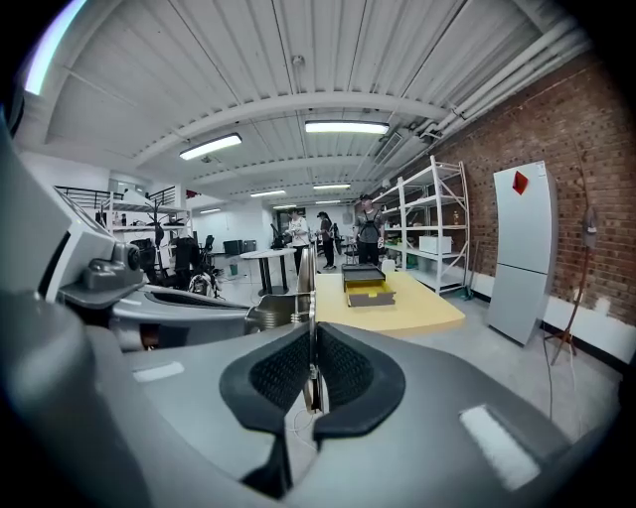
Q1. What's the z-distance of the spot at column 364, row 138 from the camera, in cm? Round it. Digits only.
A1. 1101

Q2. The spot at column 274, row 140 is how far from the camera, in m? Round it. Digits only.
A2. 10.63

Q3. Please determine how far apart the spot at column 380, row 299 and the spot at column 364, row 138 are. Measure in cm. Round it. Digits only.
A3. 1392

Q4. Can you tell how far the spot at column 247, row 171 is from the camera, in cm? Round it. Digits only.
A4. 1451

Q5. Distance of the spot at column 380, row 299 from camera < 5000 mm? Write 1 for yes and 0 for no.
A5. 1

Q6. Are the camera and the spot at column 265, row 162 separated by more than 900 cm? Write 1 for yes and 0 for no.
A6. 1

